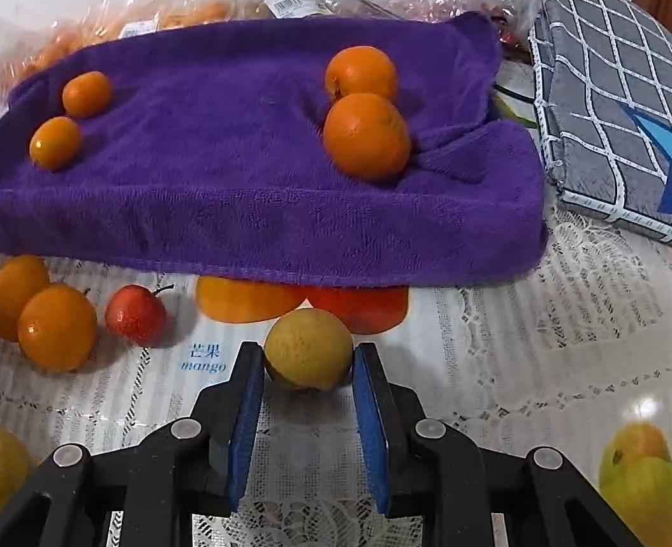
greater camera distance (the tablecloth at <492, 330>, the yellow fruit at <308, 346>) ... the tablecloth
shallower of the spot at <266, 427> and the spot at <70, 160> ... the spot at <266, 427>
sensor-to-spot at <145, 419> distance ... 12 cm
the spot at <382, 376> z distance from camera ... 10 cm
